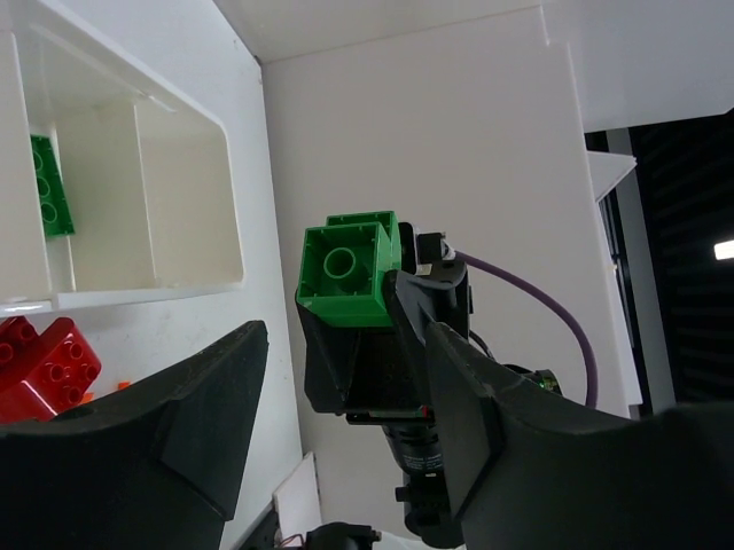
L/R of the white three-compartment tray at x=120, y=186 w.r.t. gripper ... left
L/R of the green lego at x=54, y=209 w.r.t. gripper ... left
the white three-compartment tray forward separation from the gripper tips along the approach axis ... 15.4 centimetres
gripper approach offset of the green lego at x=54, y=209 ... 13.1 centimetres
